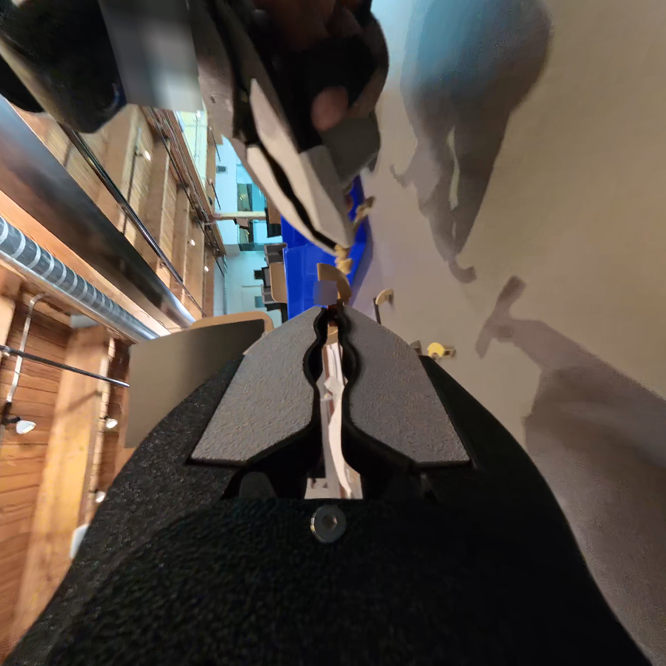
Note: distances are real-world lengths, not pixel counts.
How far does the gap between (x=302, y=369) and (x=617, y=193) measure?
11.6 cm

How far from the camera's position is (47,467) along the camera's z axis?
2800 mm

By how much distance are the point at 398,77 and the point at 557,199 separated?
0.207m

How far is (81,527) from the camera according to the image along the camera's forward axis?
268.9 centimetres

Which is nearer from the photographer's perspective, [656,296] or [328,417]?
[656,296]

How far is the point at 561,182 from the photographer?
108 mm

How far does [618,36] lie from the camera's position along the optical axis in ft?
0.286

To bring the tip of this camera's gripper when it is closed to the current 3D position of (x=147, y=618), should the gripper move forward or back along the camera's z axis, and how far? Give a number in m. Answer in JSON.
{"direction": "back", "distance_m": 0.104}

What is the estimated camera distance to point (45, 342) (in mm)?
2958

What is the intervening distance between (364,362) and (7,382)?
12.577 ft

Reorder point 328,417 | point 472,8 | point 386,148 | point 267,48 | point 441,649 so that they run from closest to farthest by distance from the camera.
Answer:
1. point 441,649
2. point 267,48
3. point 472,8
4. point 386,148
5. point 328,417

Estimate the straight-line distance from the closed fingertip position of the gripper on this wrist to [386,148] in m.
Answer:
0.215

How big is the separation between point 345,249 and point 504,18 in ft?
0.411

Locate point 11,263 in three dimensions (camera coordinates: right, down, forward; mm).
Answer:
(-2166, -468, 1882)

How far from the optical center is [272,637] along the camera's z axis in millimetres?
38

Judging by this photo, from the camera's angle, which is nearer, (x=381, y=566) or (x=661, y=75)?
(x=381, y=566)

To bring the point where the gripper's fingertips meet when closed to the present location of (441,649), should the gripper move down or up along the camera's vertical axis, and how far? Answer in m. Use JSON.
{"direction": "down", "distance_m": 0.053}

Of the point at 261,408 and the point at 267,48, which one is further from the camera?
the point at 267,48

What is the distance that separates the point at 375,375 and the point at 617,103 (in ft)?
0.379

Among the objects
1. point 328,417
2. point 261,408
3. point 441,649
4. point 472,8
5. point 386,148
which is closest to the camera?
point 441,649

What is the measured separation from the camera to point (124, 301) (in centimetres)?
341.8

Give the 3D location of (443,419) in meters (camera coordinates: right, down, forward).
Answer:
(0.029, 0.023, 0.072)

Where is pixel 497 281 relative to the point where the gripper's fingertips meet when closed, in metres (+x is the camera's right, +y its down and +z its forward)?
(0.085, -0.015, 0.000)

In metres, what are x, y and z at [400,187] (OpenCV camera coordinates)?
(0.060, -0.129, 0.247)

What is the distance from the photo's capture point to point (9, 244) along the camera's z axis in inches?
70.87

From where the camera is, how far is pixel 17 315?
266.9cm
